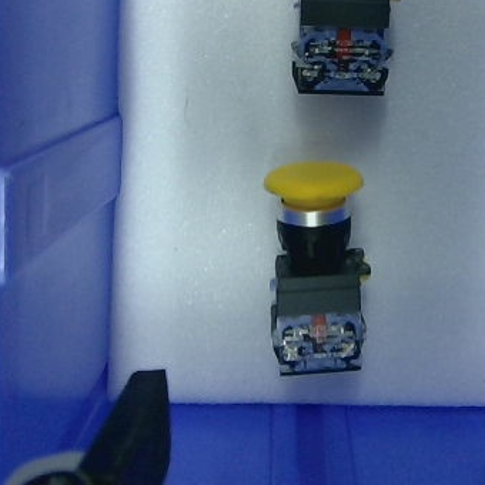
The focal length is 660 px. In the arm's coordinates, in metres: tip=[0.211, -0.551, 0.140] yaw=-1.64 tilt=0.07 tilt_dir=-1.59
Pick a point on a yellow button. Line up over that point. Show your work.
Yellow button: pixel (313, 186)
Spot straight below the gripper: (343, 269)
Error right in the image ≈ -0.010 m
Error up in the image ≈ 0.033 m
Image right, in the arm's axes = (cos(yaw), sin(yaw)) = (cos(-1.64), sin(-1.64)) = (-0.069, -0.998)
Image up, in the arm's axes = (-sin(yaw), cos(yaw)) = (0.998, -0.069)
Move = error right * image right + error up * image up = -0.010 * (-0.069, -0.998) + 0.033 * (0.998, -0.069) = (0.034, 0.008) m
Goal = tip + move = (0.211, -0.551) + (0.034, 0.008) = (0.245, -0.543) m
Distance to move = sqrt(0.034^2 + 0.008^2) = 0.035 m
Lined up before moving (within 0.02 m)? 0.035 >= 0.02, so no
